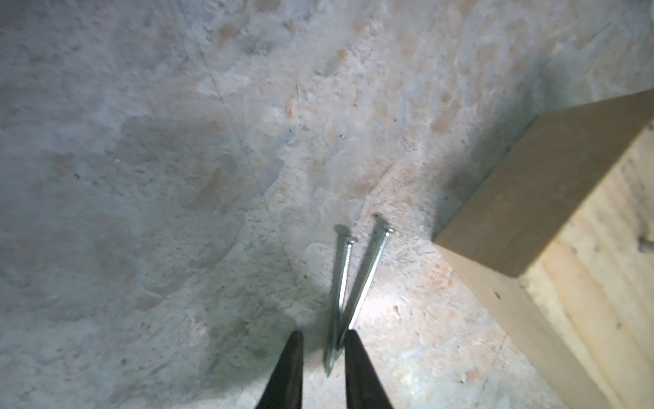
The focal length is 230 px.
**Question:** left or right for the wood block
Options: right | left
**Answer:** right

